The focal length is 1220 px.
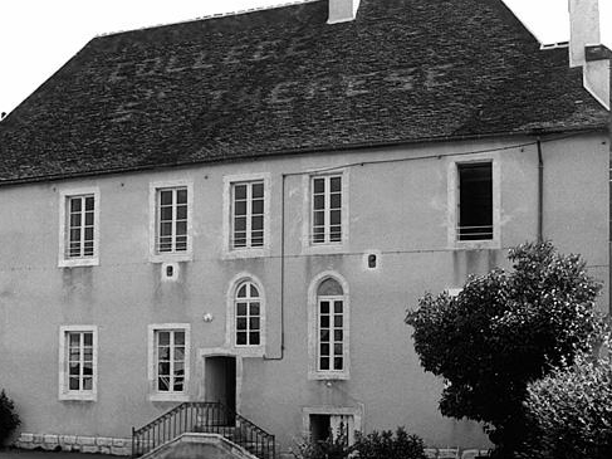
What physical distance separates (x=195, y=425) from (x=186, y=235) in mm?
4580

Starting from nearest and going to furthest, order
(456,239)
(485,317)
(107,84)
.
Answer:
(485,317)
(456,239)
(107,84)

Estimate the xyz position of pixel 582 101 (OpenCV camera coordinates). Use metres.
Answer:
(5.75, -2.67, 25.64)

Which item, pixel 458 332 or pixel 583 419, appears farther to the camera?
pixel 458 332

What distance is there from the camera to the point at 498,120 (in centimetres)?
2613

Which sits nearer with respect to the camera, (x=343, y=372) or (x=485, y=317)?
(x=485, y=317)

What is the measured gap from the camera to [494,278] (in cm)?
2079

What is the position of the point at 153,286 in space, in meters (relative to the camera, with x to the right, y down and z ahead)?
(-3.72, 1.38, 29.76)

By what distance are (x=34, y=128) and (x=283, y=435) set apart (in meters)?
11.7

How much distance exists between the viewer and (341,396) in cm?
2705

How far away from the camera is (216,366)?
2921 centimetres

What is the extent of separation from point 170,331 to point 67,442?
418 centimetres

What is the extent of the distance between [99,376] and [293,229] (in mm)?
6508

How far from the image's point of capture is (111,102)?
108 feet

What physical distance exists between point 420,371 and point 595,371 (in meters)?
15.5

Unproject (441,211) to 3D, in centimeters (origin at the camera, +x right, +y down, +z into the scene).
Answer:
(293, -38, 2643)

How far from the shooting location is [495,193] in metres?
25.9

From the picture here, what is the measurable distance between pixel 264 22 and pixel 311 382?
1060cm

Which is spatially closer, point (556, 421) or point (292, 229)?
point (556, 421)

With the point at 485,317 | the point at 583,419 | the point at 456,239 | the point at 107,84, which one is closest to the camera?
the point at 583,419

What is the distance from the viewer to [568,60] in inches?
1056

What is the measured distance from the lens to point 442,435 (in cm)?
2581

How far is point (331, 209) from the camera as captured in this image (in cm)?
2782
